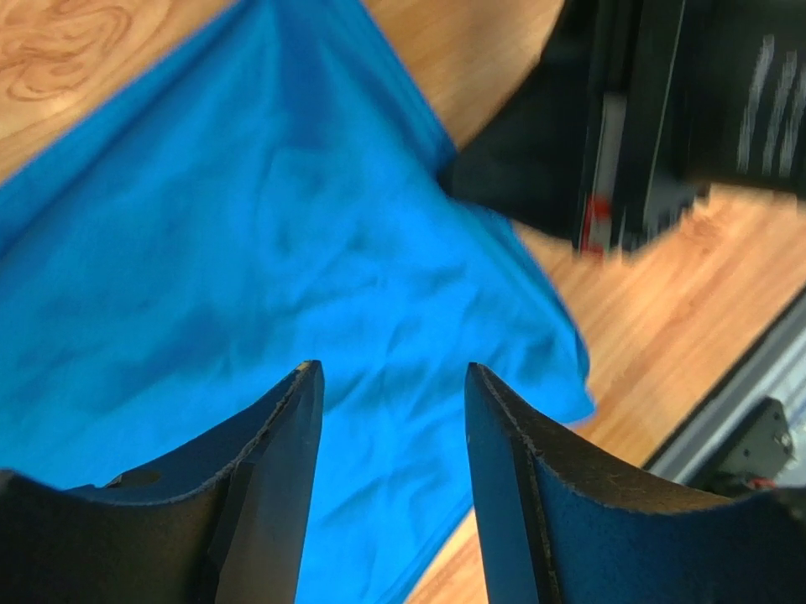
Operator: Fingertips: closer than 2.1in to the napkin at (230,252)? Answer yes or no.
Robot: No
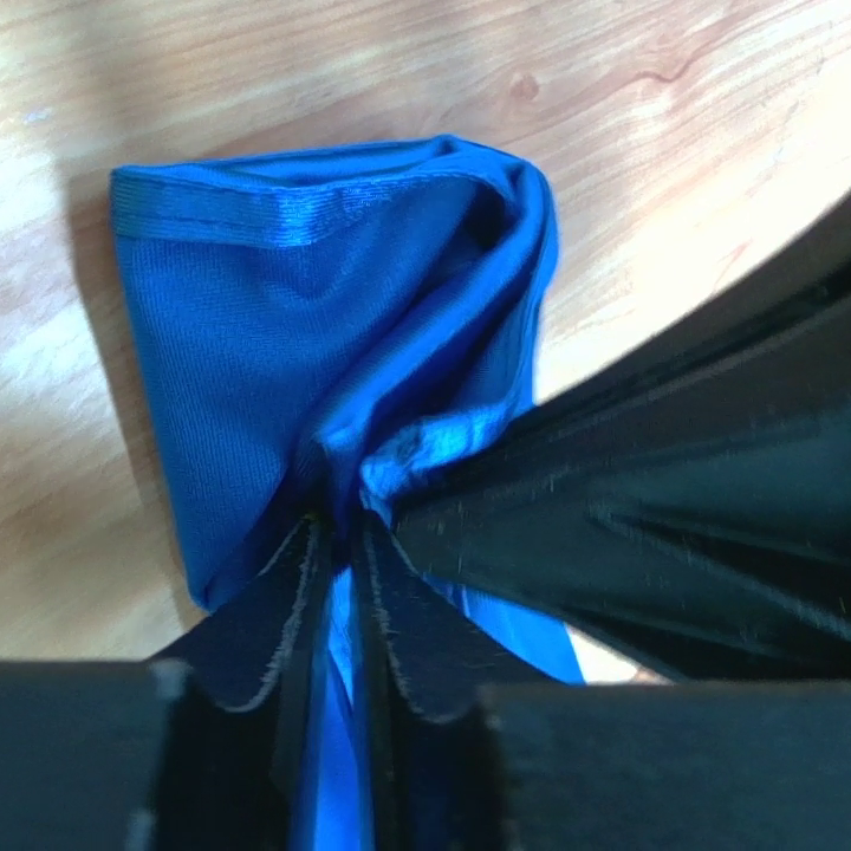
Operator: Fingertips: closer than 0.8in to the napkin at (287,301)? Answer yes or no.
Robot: No
